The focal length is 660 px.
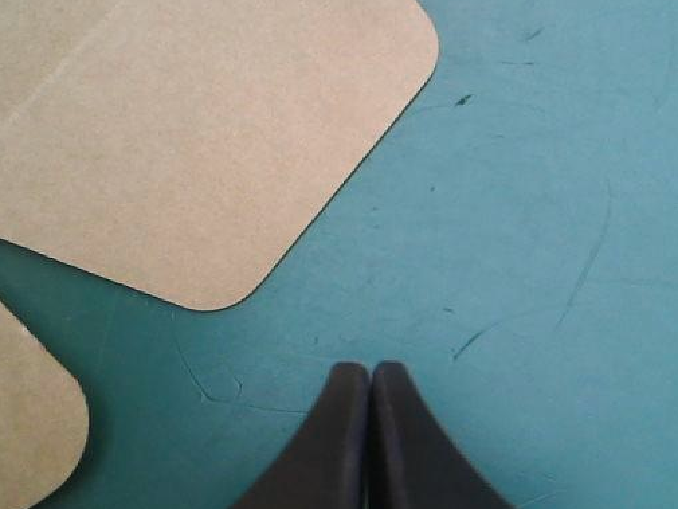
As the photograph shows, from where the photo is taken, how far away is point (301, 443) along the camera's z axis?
0.296ft

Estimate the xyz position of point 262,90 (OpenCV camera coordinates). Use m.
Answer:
(-0.025, -0.053, 0.215)

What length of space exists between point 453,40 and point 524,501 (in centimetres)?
14.3

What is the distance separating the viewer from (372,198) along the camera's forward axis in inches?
8.12

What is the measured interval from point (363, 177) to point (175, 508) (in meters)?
0.110

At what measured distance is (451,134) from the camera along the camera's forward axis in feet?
0.685

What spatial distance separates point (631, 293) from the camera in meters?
0.195

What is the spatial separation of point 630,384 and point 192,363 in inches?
4.99

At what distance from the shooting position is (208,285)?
20.3 centimetres

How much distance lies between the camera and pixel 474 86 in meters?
0.212

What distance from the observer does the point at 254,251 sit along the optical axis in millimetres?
204

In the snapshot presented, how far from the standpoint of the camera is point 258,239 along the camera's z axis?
0.672 feet

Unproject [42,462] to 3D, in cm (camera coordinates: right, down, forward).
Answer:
(-8.4, 5.9, 19.4)

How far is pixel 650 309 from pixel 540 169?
0.052 m

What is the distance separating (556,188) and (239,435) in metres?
0.120

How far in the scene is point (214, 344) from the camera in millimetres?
200

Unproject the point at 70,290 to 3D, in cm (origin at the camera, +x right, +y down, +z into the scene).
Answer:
(-8.1, 1.1, 20.6)

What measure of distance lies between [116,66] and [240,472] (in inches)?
5.28
